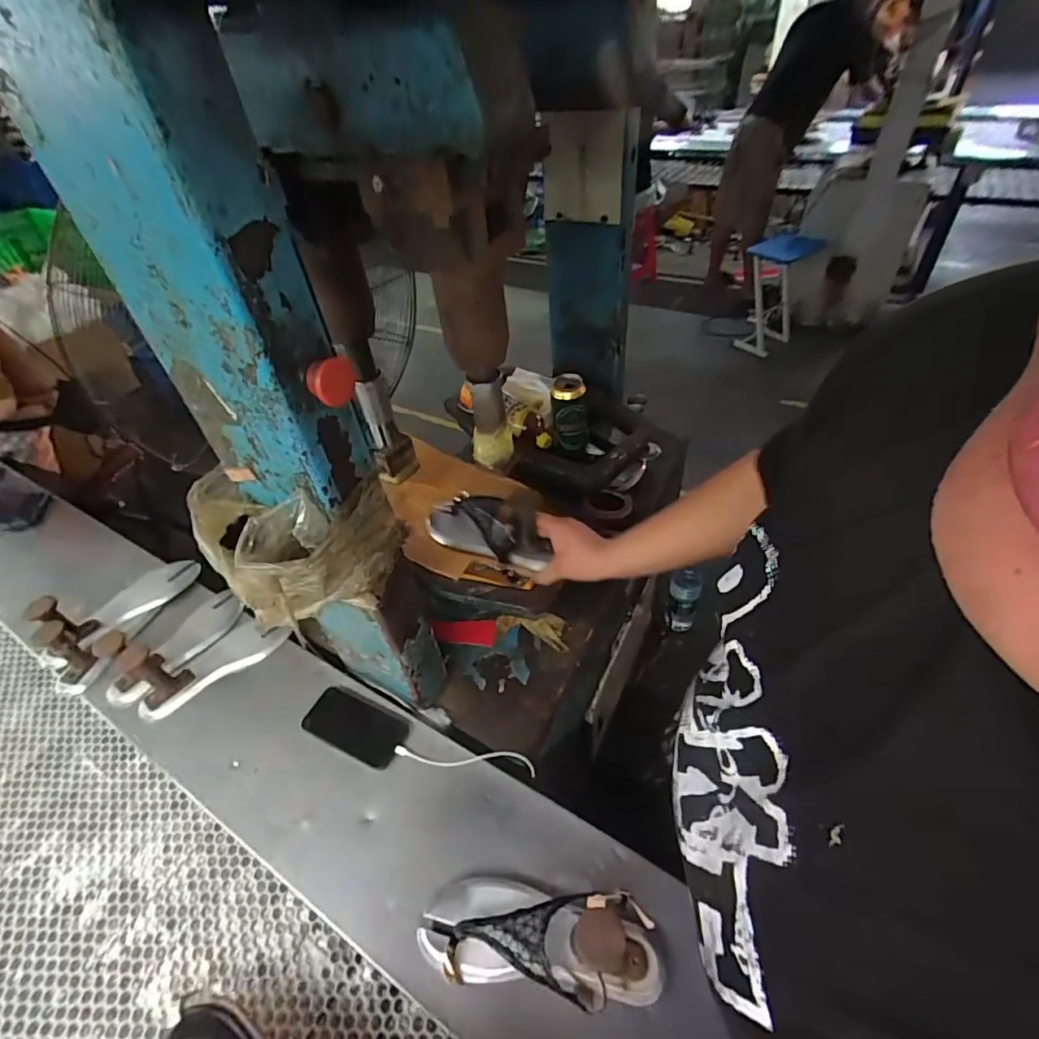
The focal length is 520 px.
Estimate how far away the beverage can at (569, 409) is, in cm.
97.9
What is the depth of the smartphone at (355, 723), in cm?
75.6
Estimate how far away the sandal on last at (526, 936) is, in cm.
53.2
